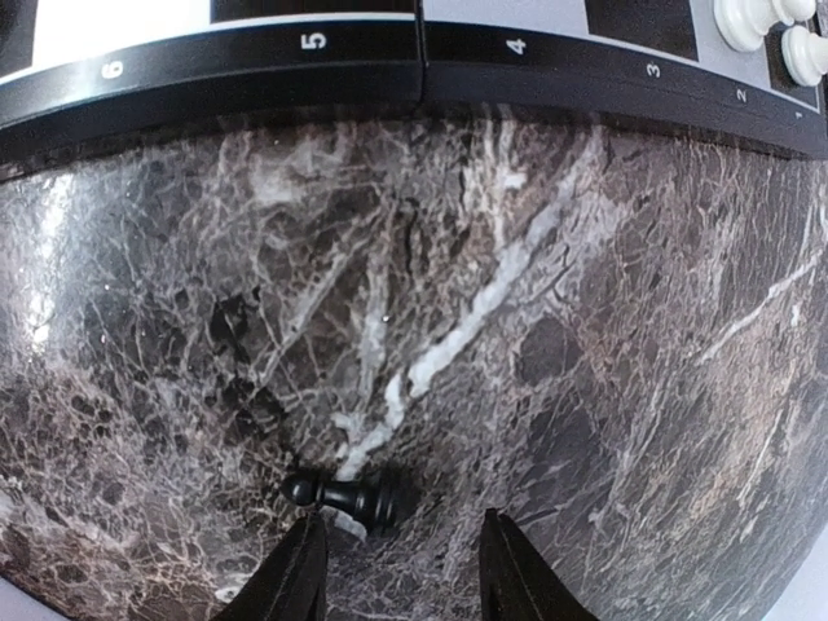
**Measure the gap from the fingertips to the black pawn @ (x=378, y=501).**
11 millimetres

